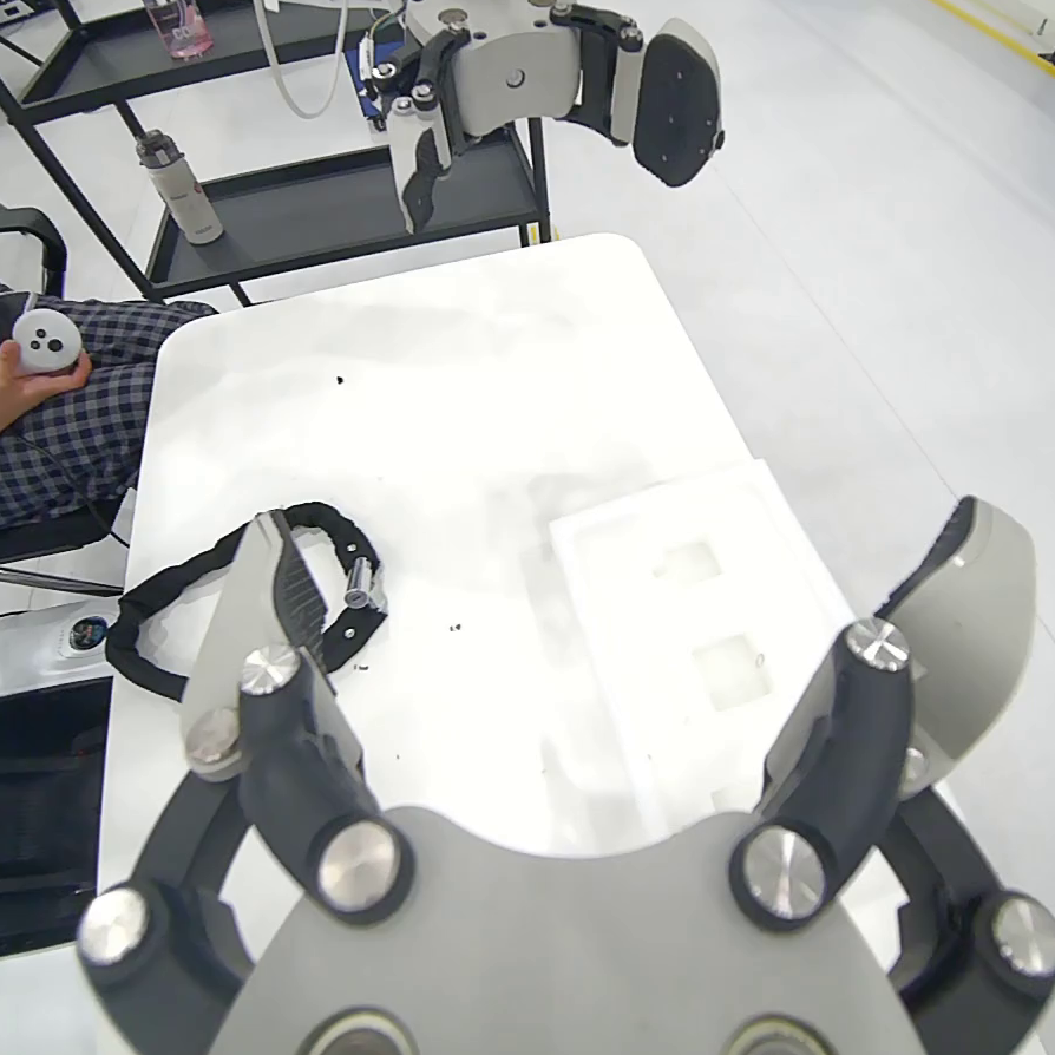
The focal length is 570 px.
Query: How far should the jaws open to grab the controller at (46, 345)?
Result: Best guess: 2.5 inches.
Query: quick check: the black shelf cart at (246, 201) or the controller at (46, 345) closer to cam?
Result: The controller, by the look of it.
